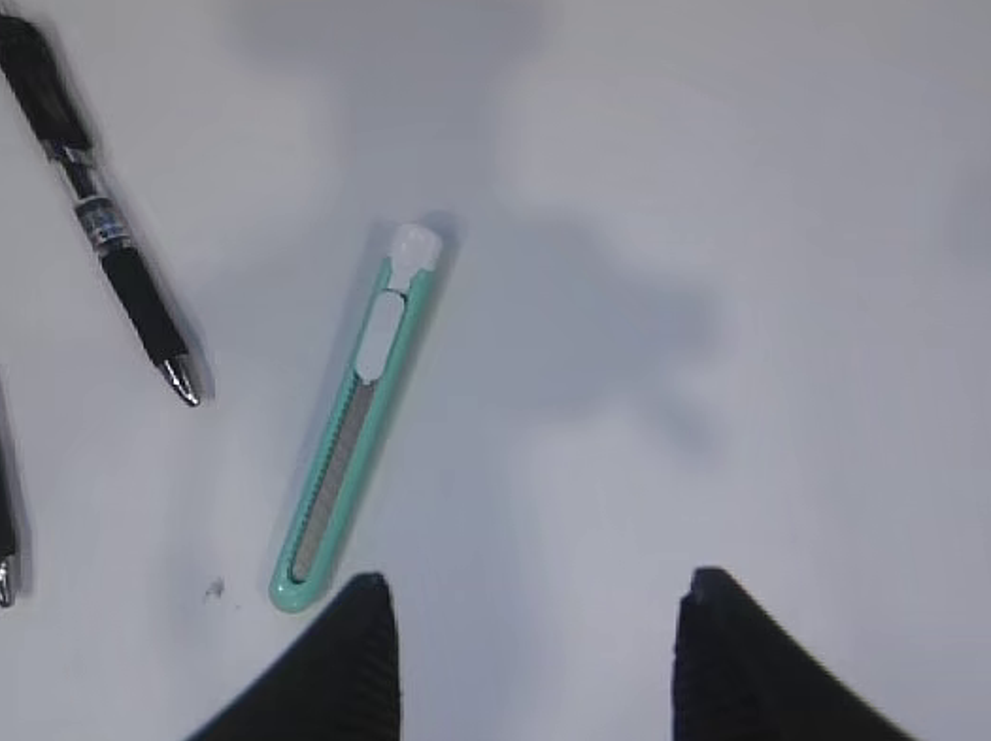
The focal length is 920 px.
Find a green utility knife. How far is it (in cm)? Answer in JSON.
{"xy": [342, 462], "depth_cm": 29.0}
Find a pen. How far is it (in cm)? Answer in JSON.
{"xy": [19, 48], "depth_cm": 29.7}
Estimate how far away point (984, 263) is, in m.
0.285
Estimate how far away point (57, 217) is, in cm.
30.6
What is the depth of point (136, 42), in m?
0.304
